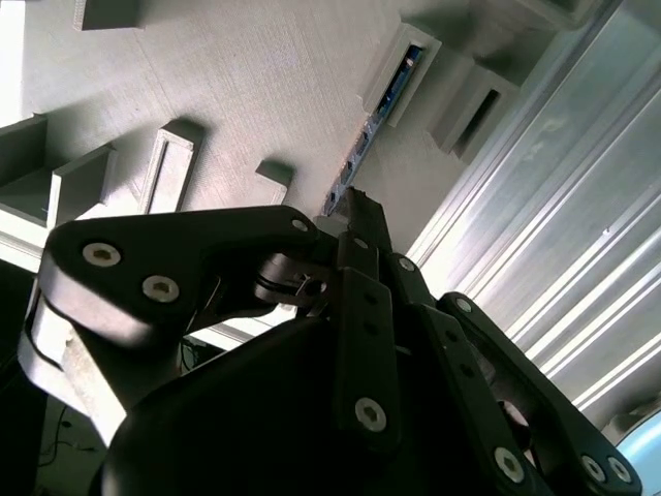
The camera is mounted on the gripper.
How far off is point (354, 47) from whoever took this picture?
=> Approximately 174mm.
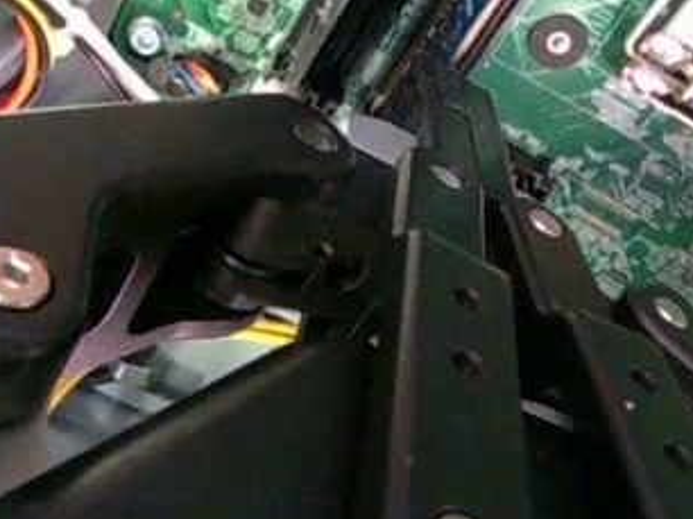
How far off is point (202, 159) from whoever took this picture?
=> Approximately 103mm.
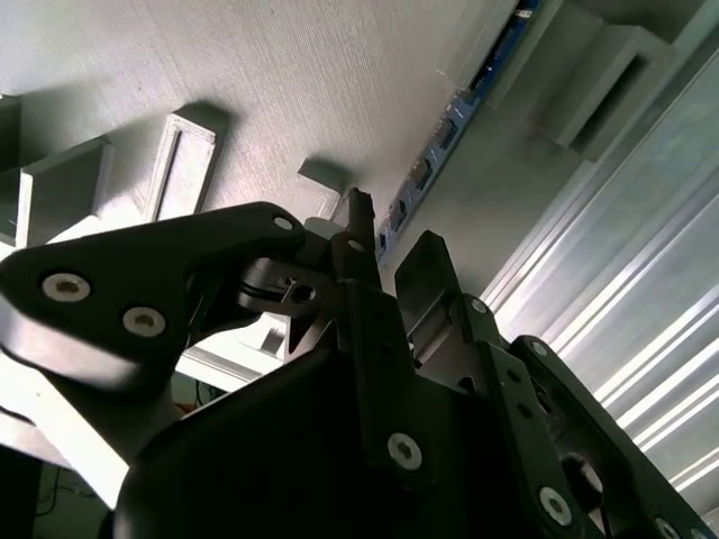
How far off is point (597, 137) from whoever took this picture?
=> Approximately 132mm.
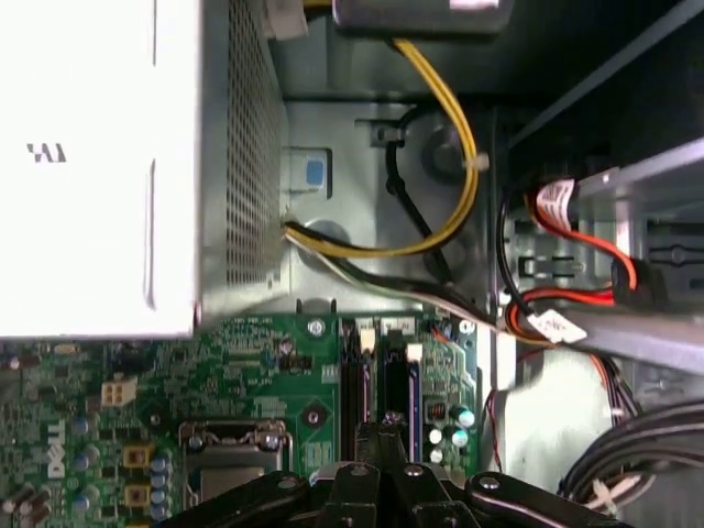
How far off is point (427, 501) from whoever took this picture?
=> Approximately 88mm.
